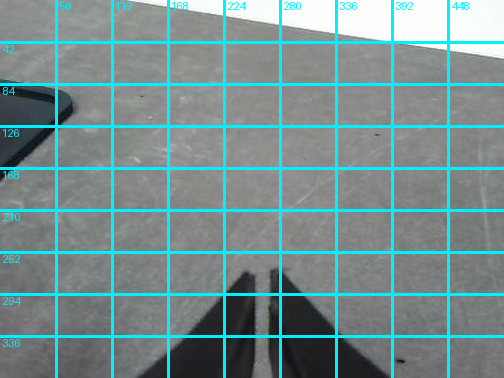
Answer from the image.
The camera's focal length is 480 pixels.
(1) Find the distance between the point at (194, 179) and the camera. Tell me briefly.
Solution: Roughly 35.9 centimetres.
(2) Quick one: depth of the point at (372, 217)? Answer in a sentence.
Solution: Its depth is about 34.7 centimetres.
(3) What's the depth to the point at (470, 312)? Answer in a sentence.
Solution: Its depth is about 28.3 centimetres.
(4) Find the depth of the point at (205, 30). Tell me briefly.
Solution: About 63.7 centimetres.
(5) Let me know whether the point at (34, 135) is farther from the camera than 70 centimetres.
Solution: No
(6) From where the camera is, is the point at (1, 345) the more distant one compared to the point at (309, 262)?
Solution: No
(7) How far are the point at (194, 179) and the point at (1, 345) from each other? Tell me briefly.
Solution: Straight line: 16.7 centimetres.
